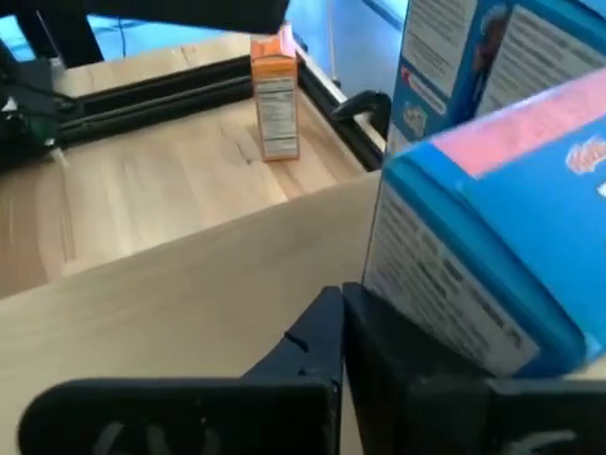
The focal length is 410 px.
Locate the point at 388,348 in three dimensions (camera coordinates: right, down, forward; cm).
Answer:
(1.4, 2.0, 6.9)

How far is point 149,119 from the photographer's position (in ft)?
1.674

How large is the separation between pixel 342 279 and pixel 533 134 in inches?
5.26

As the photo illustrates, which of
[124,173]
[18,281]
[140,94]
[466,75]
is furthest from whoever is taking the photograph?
[140,94]

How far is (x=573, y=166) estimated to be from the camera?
0.069 m

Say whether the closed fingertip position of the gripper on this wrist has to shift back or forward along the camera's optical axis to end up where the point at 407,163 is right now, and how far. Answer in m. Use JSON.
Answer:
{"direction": "back", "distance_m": 0.035}

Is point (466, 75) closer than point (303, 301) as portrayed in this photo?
Yes

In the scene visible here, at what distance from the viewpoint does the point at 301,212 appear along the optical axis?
0.226 metres

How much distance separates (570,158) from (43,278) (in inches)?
16.46

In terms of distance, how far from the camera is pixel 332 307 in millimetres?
86

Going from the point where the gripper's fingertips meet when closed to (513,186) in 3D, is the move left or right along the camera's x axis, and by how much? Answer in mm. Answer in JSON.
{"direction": "right", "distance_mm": 23}

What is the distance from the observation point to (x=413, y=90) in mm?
183

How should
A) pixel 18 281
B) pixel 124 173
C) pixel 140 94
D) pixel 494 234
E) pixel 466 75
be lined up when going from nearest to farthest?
pixel 494 234 → pixel 466 75 → pixel 18 281 → pixel 124 173 → pixel 140 94

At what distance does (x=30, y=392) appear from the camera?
16.8 centimetres

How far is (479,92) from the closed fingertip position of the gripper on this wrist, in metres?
0.098

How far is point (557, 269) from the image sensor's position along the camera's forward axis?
5.8 centimetres

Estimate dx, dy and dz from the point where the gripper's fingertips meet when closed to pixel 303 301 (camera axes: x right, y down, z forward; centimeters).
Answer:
(-1.1, 1.6, 8.3)

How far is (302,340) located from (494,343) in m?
0.031

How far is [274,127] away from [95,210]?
0.205 meters

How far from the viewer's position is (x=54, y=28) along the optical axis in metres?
0.731

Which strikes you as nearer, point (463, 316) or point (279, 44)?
point (463, 316)

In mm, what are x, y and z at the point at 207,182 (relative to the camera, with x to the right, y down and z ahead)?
(-104, -49, 447)

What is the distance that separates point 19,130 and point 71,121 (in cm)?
5.5

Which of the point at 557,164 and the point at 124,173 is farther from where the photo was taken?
the point at 124,173

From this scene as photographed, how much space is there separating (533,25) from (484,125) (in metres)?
0.068

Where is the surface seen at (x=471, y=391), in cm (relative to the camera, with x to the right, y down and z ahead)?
(1.7, 1.6, 4.1)

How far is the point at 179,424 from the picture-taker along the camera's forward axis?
0.119 ft
